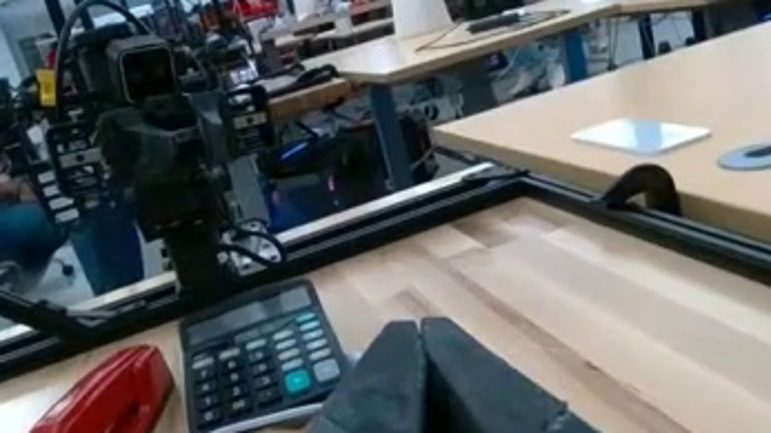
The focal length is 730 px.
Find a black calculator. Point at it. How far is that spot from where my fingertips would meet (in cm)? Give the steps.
Where the fingertips would meet: pixel (427, 359), depth ~ 10.9 cm
Black calculator: pixel (265, 360), depth ~ 54.2 cm
Ahead = object depth - fingertip depth = 54.2 - 10.9 = 43.3 cm
Right of the fingertips ~ -7.9 cm
Down from the fingertips ~ 7.5 cm
Distance = sqrt(ahead**2 + right**2 + down**2) = sqrt(43.3**2 + (-7.9)**2 + 7.5**2) = 44.6 cm
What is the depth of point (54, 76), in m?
0.61
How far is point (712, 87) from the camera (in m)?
1.01
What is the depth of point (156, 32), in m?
0.61
